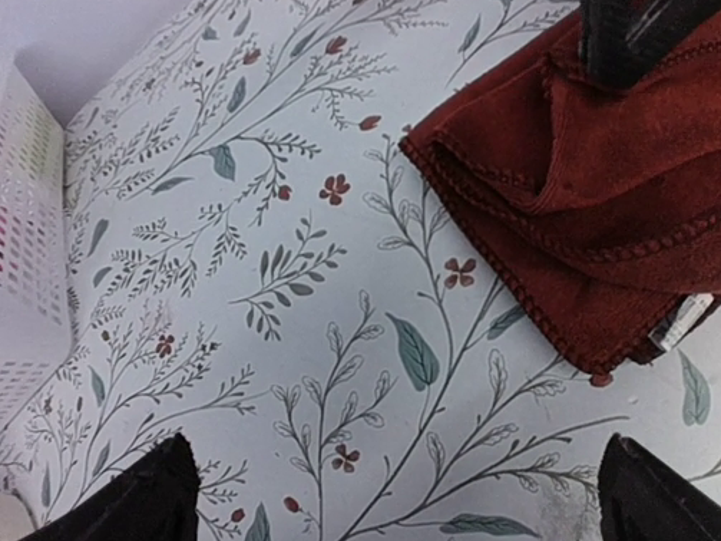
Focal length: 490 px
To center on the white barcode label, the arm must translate right.
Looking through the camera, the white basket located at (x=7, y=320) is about 21.8 centimetres away.
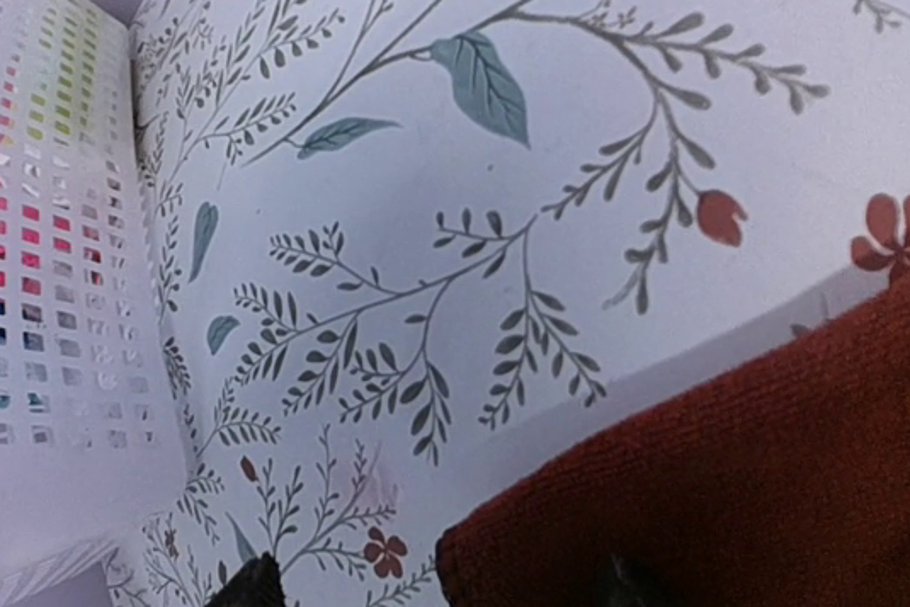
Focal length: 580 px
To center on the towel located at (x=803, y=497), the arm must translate right.
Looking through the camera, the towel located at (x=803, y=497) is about 6.9 centimetres away.
